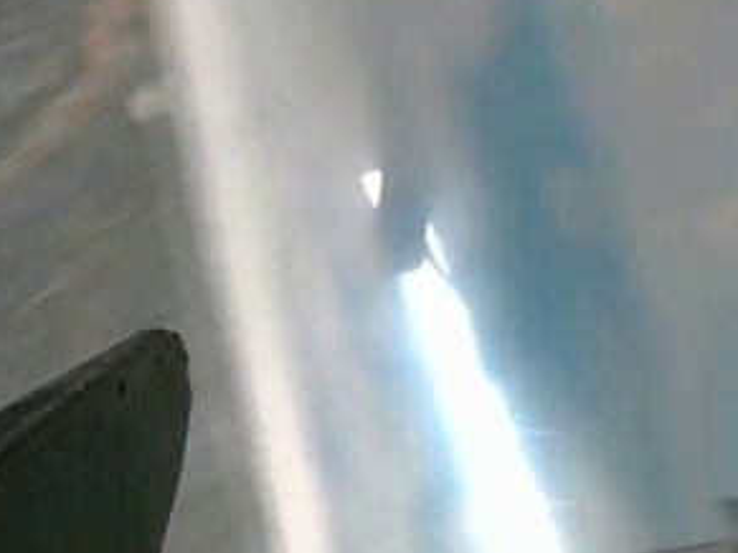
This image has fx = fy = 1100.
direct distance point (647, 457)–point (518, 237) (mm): 70
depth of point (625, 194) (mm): 280
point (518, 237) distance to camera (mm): 288
